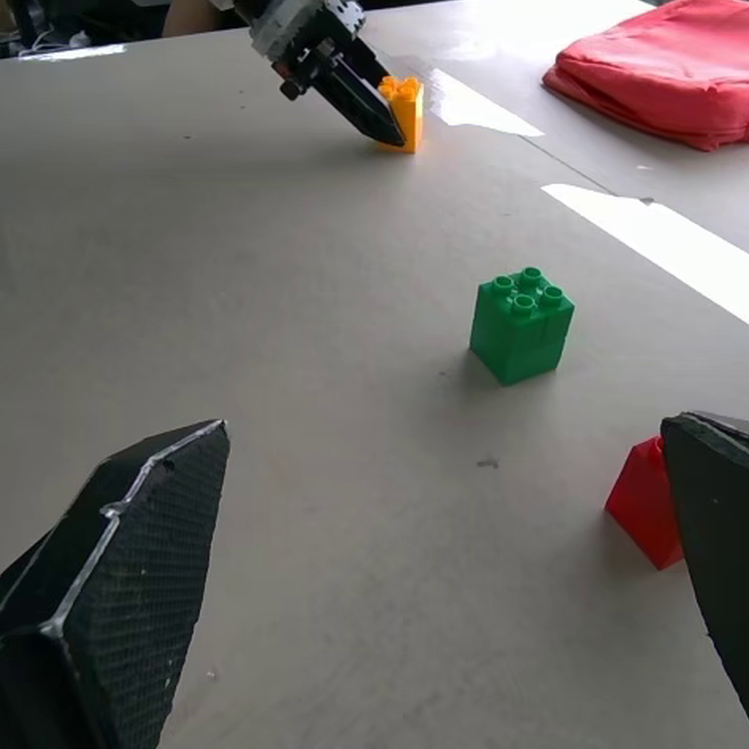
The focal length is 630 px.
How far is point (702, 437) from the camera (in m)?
0.088
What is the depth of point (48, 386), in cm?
27.5
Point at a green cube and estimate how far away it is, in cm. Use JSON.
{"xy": [521, 313], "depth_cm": 26.5}
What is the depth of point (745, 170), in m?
0.466
